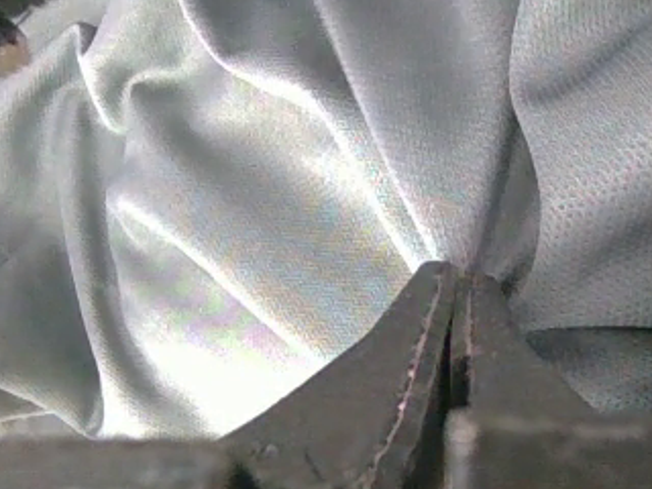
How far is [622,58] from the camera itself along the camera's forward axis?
136 mm

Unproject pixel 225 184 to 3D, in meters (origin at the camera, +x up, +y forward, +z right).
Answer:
(0.017, 0.254, -0.027)

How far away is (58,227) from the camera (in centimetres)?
31.5

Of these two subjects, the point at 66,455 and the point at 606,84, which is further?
the point at 606,84

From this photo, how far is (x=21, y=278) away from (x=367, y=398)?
24.4 cm

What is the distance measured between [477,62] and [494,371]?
0.252 ft

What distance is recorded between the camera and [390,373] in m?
0.10

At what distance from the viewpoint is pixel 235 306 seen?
0.27 m

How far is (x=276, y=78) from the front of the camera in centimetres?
22.1

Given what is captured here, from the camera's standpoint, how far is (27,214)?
0.32 metres

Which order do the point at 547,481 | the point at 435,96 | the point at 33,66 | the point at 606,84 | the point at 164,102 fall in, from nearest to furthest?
the point at 547,481
the point at 606,84
the point at 435,96
the point at 164,102
the point at 33,66

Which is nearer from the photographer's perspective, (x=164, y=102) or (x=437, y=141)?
(x=437, y=141)

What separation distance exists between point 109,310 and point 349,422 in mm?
234

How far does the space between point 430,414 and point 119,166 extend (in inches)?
8.64

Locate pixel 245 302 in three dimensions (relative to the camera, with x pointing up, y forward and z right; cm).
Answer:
(-1.5, 24.3, -2.0)

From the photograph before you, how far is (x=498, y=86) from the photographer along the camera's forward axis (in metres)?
0.15

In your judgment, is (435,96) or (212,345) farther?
(212,345)

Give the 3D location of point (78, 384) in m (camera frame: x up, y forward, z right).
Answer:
(-0.046, 0.316, -0.080)

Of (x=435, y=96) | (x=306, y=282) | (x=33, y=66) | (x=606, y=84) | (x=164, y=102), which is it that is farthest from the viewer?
(x=33, y=66)

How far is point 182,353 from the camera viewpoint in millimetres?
288

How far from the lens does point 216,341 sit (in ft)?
0.90

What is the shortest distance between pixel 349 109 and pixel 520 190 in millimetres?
68
